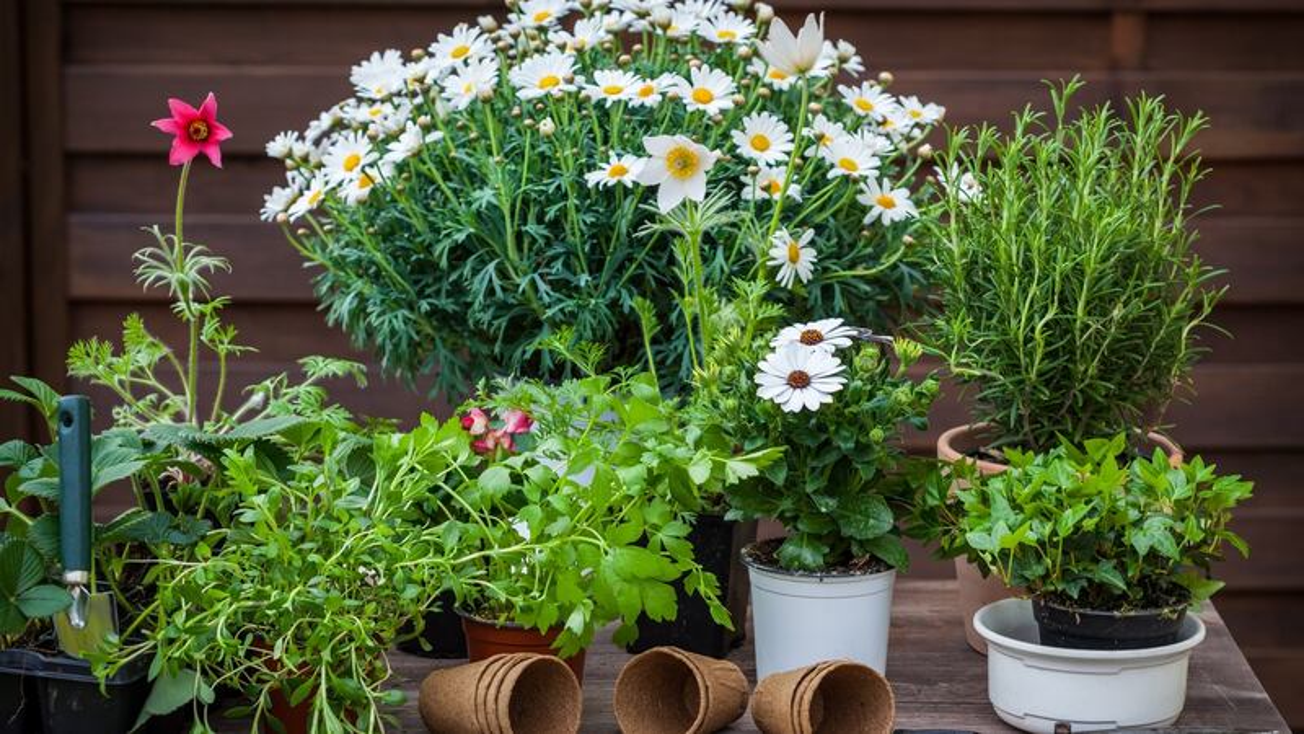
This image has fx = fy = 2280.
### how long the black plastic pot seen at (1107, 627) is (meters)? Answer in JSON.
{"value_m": 0.11}

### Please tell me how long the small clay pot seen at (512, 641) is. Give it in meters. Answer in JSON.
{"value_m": 0.10}

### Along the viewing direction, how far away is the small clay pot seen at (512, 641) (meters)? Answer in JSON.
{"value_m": 1.78}

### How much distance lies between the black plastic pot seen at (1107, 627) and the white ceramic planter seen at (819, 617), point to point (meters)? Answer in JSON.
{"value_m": 0.23}

